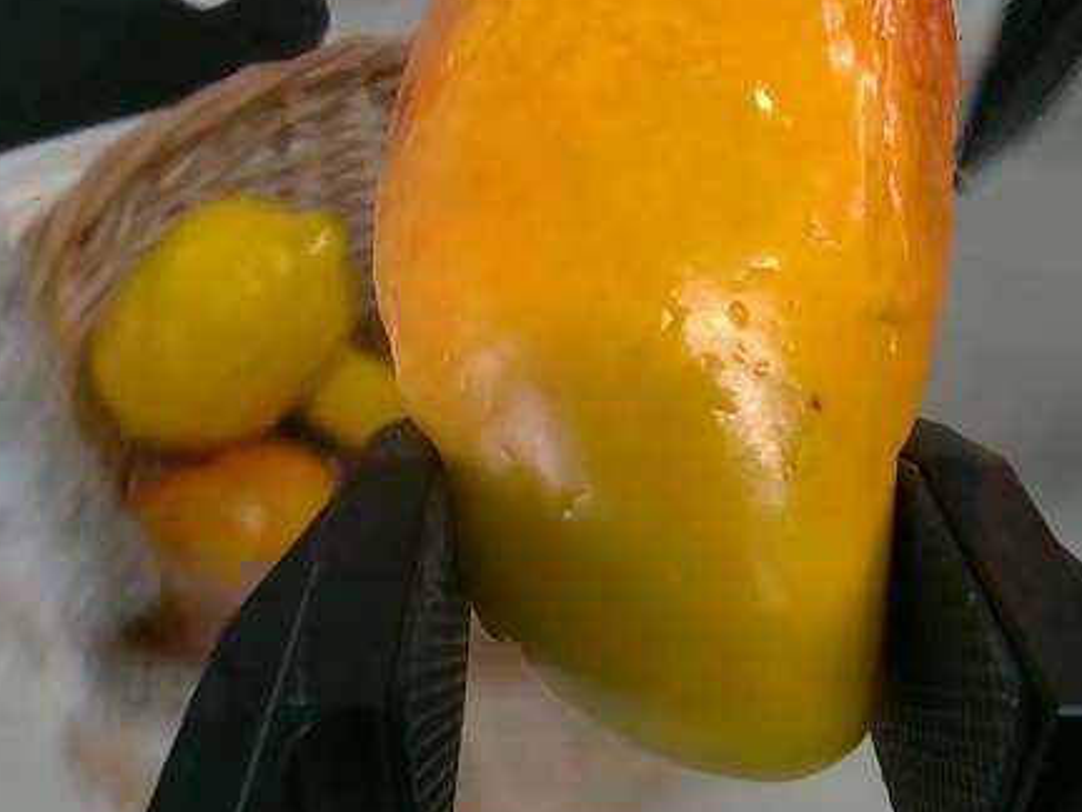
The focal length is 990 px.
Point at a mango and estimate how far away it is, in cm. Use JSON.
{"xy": [664, 199], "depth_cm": 7.4}
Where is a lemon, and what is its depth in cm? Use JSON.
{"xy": [229, 317], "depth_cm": 25.7}
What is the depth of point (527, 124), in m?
0.078
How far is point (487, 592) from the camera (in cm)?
8.4
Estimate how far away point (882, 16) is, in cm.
8.1
